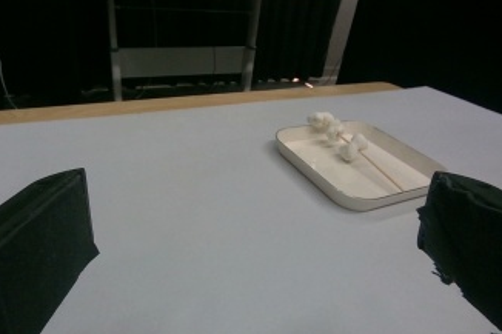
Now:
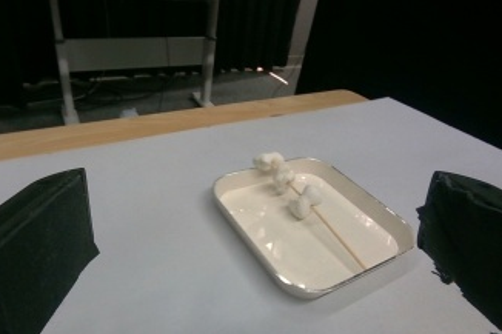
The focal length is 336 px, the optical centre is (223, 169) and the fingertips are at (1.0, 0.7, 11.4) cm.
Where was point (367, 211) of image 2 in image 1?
[408, 160]
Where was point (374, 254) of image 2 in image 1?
[414, 187]
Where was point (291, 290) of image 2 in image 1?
[346, 202]
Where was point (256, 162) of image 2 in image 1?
[310, 119]
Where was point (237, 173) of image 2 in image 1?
[294, 128]
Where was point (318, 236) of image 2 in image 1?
[365, 174]
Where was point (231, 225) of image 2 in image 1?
[293, 162]
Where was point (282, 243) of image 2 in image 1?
[335, 177]
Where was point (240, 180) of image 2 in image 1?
[297, 134]
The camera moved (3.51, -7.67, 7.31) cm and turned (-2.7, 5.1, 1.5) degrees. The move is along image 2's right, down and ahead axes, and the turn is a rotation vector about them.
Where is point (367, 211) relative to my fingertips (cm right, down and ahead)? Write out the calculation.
In image 1: (408, 160)
Lens distortion: small
Corrected for the turn = (408, 160) rotated by (2.7, -5.1, -1.5) degrees = (371, 141)
Shift in y = 141 - 211 = -70 px
Pixels from centre = 141 - 169 = -28 px
Depth = (focal length · move down - pixels from centre · move ahead) / shift = (336 · (-7.67) - (-28) · 7.31) / (-70) = (-2577.12 - (-204.68)) / (-70) = -2372.44 / (-70) = 33.9 cm
Right of the camera = (x - centre x) · depth / focal length = (367 - 223) · 33.9 / 336 = 14.5 cm
Down from the camera = (y - centre y) · depth / focal length = (211 - 169) · 33.9 / 336 = 4.2 cm
From the fingertips = (right, down, depth) - fingertips = (14.5, 4.2, 33.9) - (1.0, 0.7, 11.4) = (13.5, 3.5, 22.5) cm
Would the fingertips close on that exact spot? no
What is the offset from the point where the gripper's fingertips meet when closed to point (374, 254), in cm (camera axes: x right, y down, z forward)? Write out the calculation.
In image 1: (414, 187)
Lens distortion: small
Corrected for the turn = (414, 187) rotated by (2.7, -5.1, -1.5) degrees = (376, 166)
Shift in y = 166 - 254 = -88 px
Pixels from centre = 166 - 169 = -3 px
Depth = (focal length · move down - pixels from centre · move ahead) / shift = (336 · (-7.67) - (-3) · 7.31) / (-88) = (-2577.12 - (-21.93)) / (-88) = -2555.19 / (-88) = 29.0 cm
Right of the camera = (x - centre x) · depth / focal length = (374 - 223) · 29.0 / 336 = 13.0 cm
Down from the camera = (y - centre y) · depth / focal length = (254 - 169) · 29.0 / 336 = 7.3 cm
From the fingertips = (right, down, depth) - fingertips = (13.0, 7.3, 29.0) - (1.0, 0.7, 11.4) = (12.0, 6.6, 17.6) cm
Would the fingertips close on that exact spot? no
